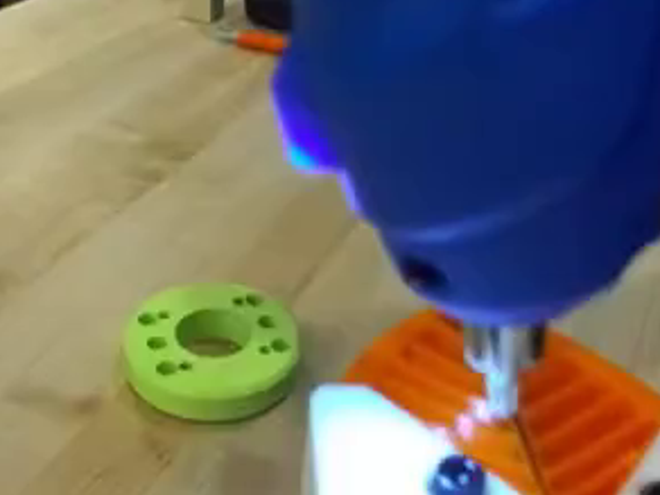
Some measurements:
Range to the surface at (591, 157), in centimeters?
9.0 centimeters
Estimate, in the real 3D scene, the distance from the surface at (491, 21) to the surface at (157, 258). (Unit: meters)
0.424 meters
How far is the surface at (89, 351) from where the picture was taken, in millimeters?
415 millimeters
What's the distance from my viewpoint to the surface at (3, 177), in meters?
0.550 meters
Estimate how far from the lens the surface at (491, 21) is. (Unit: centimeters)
8.1 centimeters
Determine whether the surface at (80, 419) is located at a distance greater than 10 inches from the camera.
yes
